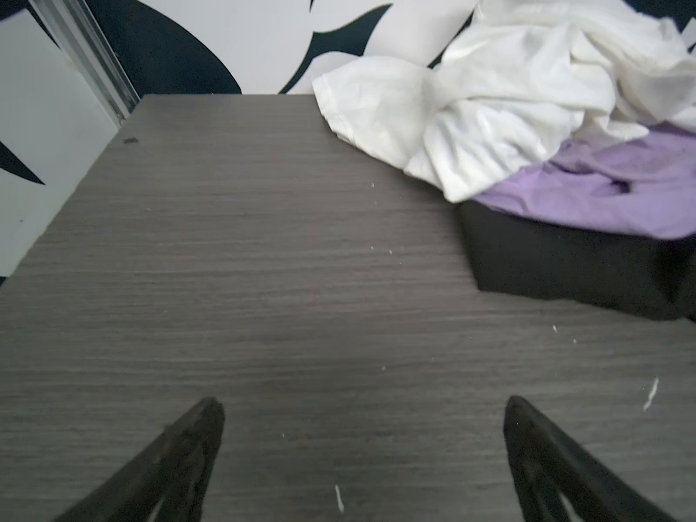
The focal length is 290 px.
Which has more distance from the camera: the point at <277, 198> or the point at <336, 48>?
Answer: the point at <336, 48>
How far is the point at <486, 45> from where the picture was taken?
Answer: 203 millimetres
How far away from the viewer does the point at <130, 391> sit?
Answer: 177 millimetres
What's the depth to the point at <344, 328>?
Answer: 196 millimetres
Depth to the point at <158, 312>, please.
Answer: 206 millimetres
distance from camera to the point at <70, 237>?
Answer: 249 millimetres
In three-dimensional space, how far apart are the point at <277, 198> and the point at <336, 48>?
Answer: 229 millimetres
